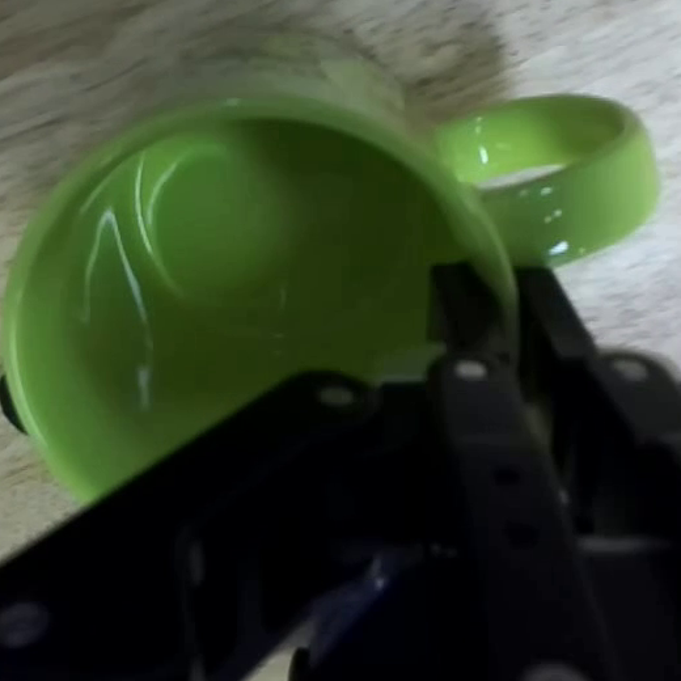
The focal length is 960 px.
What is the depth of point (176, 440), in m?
0.196
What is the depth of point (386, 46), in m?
0.240
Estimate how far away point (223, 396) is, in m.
0.219
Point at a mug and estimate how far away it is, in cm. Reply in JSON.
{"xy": [229, 252], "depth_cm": 24.4}
